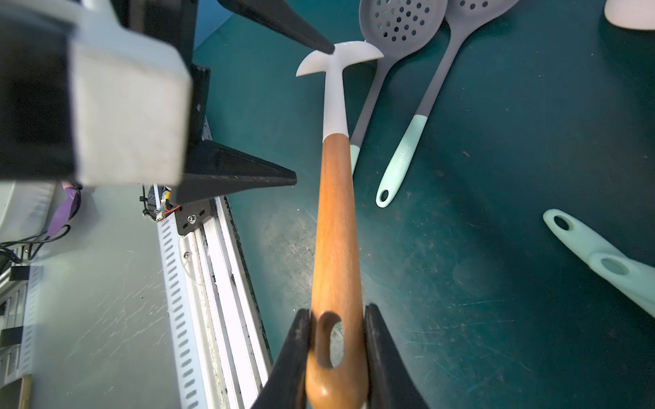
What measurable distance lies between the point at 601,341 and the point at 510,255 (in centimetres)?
7.5

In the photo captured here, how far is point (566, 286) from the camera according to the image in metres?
0.188

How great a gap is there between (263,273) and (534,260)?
28.4 centimetres

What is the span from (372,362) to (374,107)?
10.38 inches

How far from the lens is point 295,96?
352 millimetres

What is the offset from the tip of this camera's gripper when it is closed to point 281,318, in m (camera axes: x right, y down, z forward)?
(-0.056, 0.090, 0.177)

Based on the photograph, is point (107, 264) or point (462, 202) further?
point (107, 264)

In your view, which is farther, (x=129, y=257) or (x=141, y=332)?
(x=129, y=257)

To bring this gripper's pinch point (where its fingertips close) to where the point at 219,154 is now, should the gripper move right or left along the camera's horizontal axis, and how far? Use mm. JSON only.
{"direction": "left", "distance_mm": 64}

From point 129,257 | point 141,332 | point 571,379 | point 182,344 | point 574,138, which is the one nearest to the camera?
point 571,379

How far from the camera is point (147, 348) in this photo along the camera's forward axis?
333 mm

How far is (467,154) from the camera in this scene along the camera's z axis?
240 mm

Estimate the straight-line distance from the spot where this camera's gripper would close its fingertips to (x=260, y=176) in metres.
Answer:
0.092

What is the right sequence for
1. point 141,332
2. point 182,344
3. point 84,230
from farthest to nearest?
point 84,230 → point 141,332 → point 182,344

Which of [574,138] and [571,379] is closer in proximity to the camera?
[571,379]

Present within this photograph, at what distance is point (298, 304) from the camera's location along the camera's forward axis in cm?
26.9

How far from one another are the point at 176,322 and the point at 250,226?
0.165m

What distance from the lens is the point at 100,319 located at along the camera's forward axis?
1.259ft

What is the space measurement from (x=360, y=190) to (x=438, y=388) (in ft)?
0.617

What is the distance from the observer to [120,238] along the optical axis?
419mm

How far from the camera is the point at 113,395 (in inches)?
13.08

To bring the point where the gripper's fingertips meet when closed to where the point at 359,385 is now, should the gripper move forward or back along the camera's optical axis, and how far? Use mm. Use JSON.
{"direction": "back", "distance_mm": 24}

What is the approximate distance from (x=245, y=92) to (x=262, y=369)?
38.3 centimetres

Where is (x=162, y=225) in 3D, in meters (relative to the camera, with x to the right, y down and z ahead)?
(-0.280, 0.054, 0.387)

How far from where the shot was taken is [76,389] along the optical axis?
36.1cm

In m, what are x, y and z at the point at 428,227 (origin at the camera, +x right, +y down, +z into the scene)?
(0.104, 0.034, 0.237)

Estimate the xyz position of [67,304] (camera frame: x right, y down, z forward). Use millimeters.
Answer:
(-484, 197, 426)
